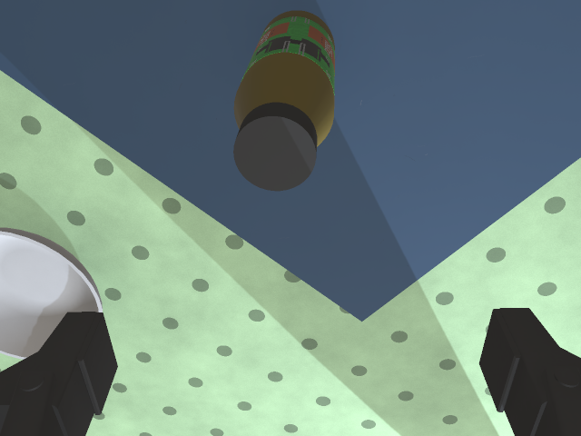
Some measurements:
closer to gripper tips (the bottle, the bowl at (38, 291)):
bottle
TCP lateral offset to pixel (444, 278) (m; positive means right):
0.11
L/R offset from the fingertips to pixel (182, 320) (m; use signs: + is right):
-0.09
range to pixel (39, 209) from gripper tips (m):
0.31
